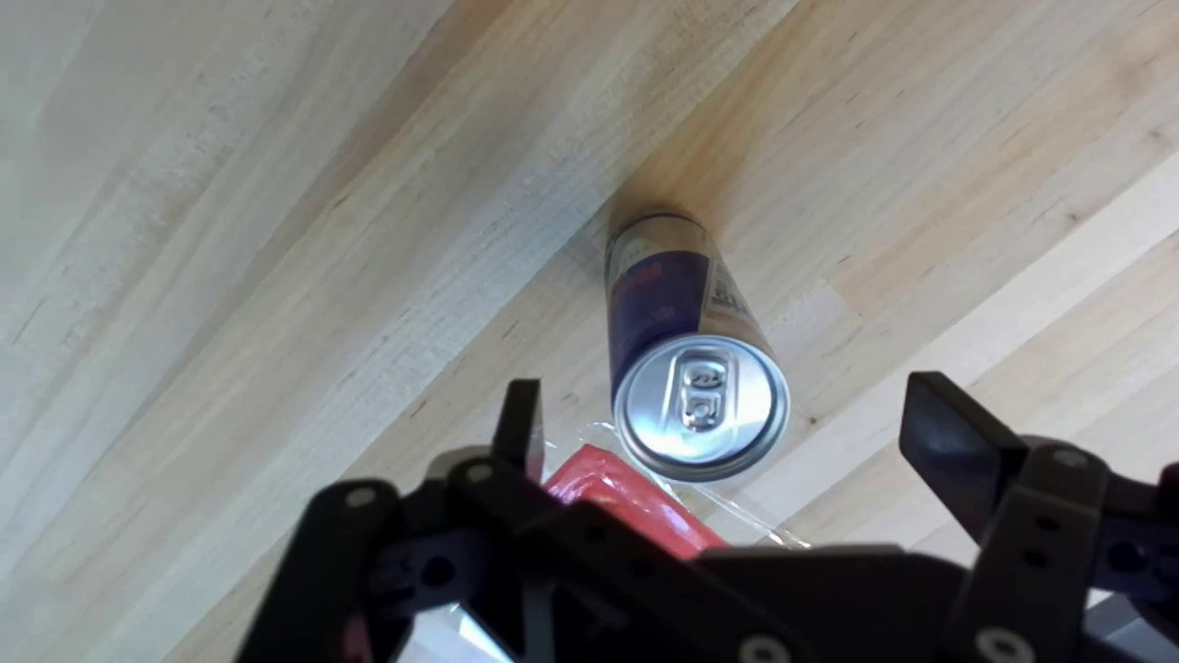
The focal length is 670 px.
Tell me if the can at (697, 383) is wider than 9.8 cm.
Nope.
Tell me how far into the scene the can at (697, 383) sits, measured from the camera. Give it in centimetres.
19.5 cm.
